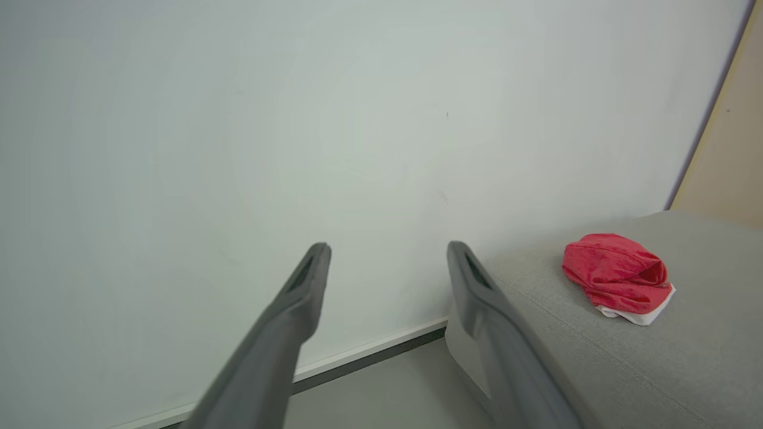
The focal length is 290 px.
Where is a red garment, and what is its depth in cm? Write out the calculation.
Location: (616, 277)
Edges: (589, 299), (643, 247)
Size in the image = √((643 - 589)² + (299 - 247)²) = 75 px
Real size ≈ 11.7 cm
Distance from the camera = focal length · real size / size in the image = 290 · 11.7 / 75 = 45.2 cm
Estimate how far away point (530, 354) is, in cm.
6.4
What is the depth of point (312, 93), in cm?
42.8
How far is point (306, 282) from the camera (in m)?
0.084
